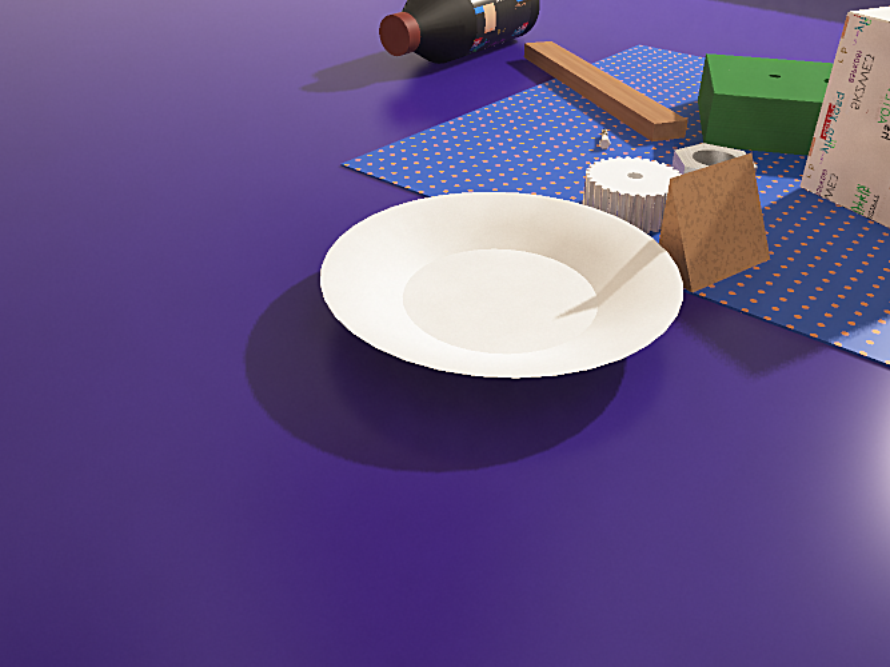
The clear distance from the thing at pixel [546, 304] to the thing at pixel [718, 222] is 0.2 inches.
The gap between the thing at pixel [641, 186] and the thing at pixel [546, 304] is 0.7 inches.
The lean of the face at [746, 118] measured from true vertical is 0°.
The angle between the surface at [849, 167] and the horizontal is 90°.
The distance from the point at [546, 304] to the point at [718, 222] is 3.6 inches.
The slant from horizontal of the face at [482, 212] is 24°.
